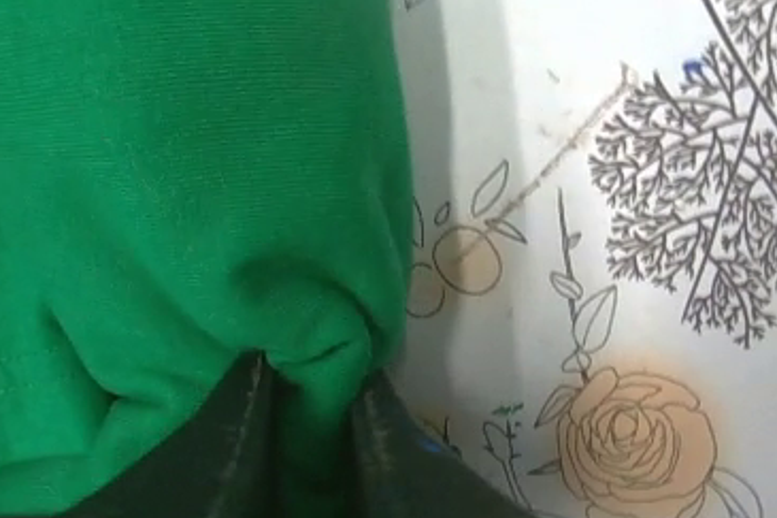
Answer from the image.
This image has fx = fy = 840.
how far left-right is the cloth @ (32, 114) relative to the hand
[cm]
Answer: 4.4 cm to the left
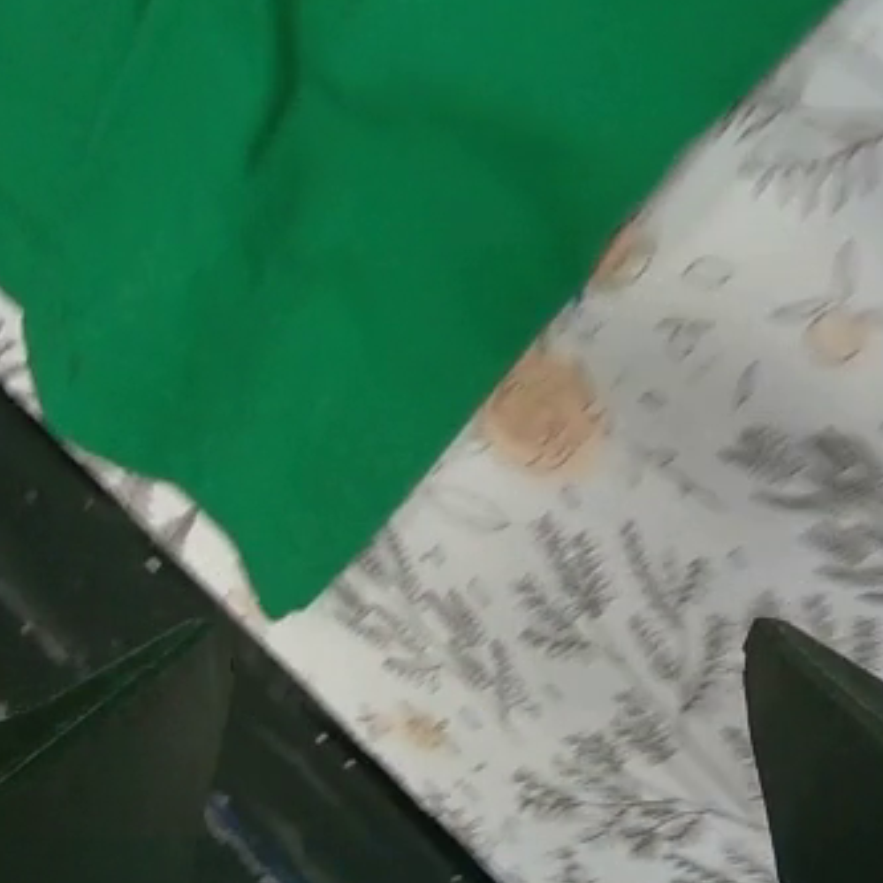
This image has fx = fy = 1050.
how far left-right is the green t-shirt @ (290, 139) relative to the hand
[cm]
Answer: 4.1 cm to the left
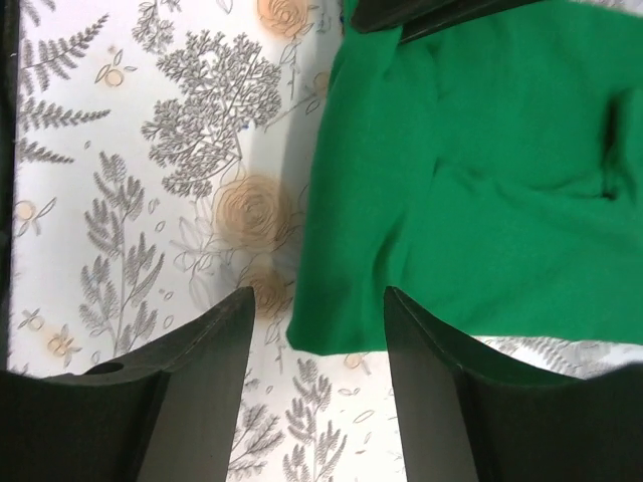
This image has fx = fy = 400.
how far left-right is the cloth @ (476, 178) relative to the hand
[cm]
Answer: 9.0 cm to the right
